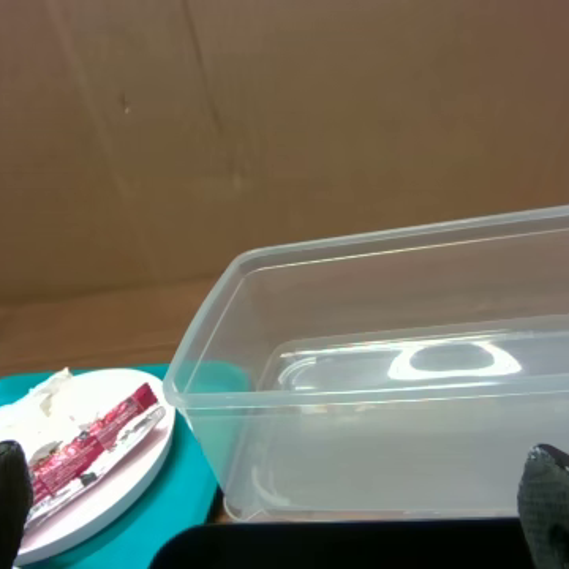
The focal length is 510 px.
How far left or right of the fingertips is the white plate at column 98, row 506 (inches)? 5 inches left.
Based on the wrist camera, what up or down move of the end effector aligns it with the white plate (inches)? 8 inches down.
